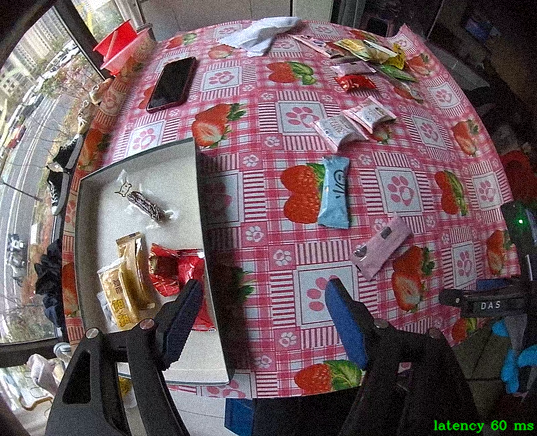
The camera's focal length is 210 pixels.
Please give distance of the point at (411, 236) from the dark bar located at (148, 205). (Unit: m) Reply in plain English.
Estimated: 0.341 metres.
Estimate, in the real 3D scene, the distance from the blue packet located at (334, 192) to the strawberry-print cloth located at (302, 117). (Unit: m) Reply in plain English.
About 0.129 metres.
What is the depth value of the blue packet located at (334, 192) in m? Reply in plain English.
0.221 metres or so.
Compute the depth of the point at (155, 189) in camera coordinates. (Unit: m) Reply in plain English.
That's 0.244 metres.
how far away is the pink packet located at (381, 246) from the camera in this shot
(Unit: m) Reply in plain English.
I'd estimate 0.207 metres.
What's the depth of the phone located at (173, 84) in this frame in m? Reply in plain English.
Estimated at 0.285 metres.
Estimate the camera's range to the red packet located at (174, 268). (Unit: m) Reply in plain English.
Approximately 0.209 metres.
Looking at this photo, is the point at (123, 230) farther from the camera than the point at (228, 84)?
no
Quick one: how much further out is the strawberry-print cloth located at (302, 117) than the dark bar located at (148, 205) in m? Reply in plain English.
Just about 0.036 metres.
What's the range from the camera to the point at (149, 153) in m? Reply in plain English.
Close to 0.229 metres.
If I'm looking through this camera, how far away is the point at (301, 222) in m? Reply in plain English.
Close to 0.231 metres.
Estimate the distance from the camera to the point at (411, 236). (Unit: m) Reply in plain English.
The point at (411, 236) sits about 0.221 metres away.
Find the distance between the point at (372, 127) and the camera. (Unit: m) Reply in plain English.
Estimated at 0.239 metres.
